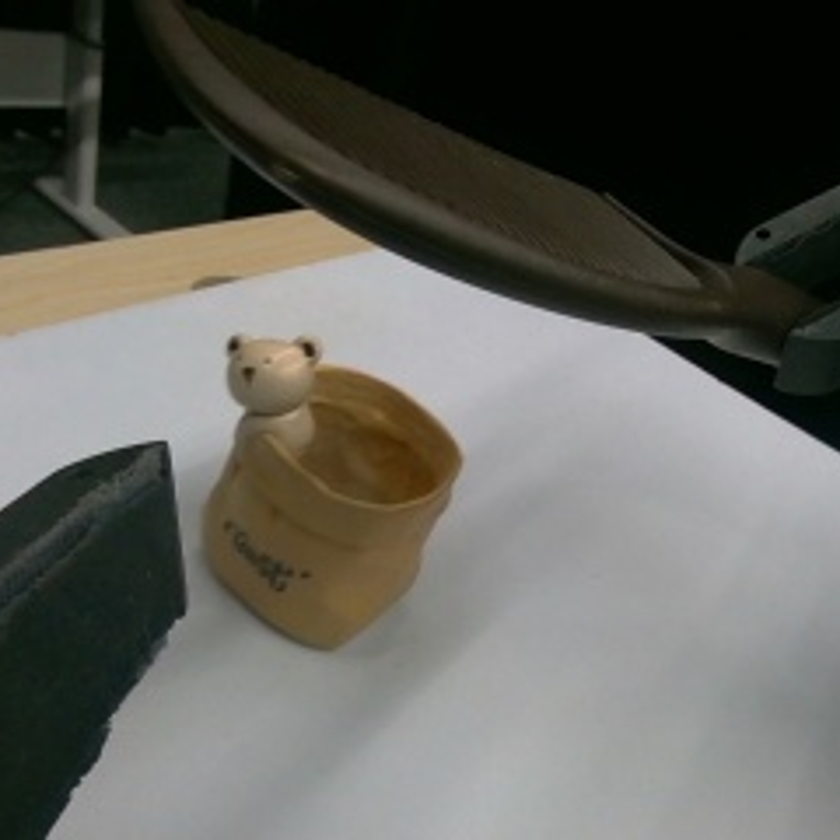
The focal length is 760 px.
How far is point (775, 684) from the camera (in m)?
0.35
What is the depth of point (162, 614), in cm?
8.4
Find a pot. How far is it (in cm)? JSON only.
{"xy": [337, 509], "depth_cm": 24.0}
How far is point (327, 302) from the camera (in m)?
0.48
